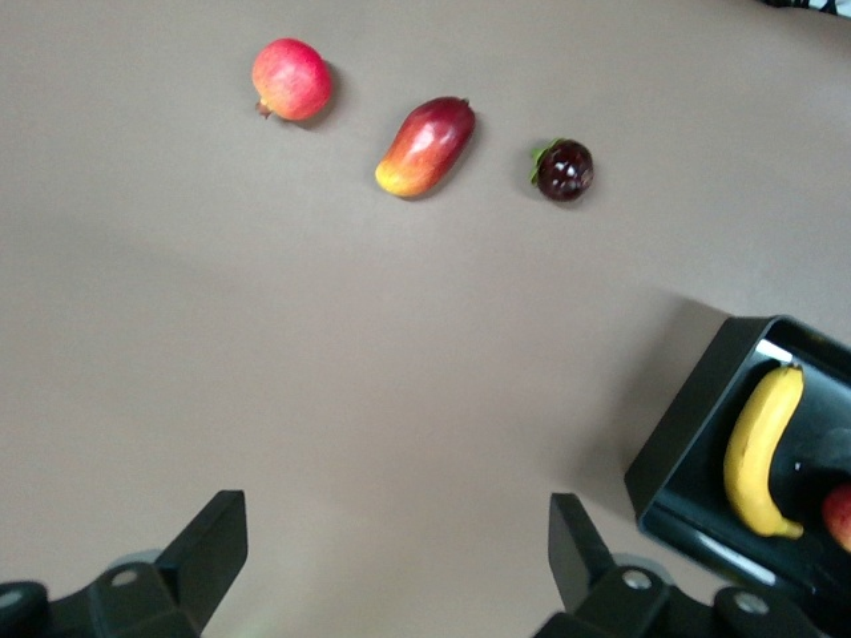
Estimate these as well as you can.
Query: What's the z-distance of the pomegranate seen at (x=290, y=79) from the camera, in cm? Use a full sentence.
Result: Looking through the camera, the pomegranate seen at (x=290, y=79) is about 52.1 centimeters away.
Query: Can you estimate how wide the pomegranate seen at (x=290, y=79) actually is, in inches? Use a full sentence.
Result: The pomegranate seen at (x=290, y=79) is roughly 3.1 inches across.
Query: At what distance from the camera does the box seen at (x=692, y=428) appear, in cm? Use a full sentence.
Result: The z-distance from the camera to the box seen at (x=692, y=428) is 49.3 centimeters.
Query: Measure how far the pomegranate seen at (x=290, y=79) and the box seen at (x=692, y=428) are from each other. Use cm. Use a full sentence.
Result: The estimated distance from the box seen at (x=692, y=428) to the pomegranate seen at (x=290, y=79) is 52.8 centimeters.
